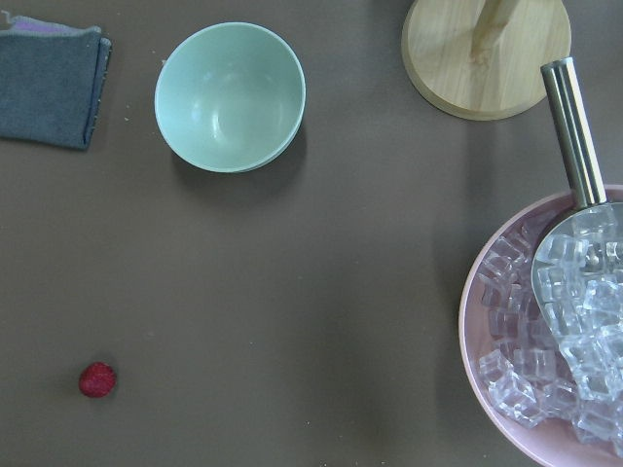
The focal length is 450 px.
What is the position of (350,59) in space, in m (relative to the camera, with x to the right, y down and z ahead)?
(0.037, -0.168, 0.438)

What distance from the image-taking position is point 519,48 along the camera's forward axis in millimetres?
407

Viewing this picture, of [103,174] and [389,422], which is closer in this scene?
[389,422]

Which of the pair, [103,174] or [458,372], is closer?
[458,372]

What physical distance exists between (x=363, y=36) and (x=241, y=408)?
373mm

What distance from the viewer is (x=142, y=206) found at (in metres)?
0.45

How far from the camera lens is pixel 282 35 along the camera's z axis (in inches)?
17.70

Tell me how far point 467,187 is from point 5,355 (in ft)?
1.59

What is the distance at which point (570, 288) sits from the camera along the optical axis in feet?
1.02

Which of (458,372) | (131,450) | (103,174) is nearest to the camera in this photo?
(458,372)

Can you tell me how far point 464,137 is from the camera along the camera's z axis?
1.367 feet

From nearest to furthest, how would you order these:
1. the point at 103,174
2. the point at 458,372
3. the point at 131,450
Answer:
the point at 458,372
the point at 131,450
the point at 103,174

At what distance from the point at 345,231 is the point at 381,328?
95 millimetres

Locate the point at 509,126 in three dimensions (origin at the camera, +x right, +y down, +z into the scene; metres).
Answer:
(0.181, -0.097, 0.413)

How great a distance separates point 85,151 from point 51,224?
0.271 feet

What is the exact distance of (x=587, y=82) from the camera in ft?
1.34

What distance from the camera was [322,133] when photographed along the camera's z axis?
1.424 ft

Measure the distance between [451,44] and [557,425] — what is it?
333 millimetres

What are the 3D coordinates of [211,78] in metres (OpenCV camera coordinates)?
(-0.096, -0.146, 0.428)

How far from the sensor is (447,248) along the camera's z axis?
40.8cm

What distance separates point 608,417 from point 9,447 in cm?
52.8

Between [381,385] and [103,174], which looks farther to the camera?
[103,174]

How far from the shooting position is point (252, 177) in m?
0.44
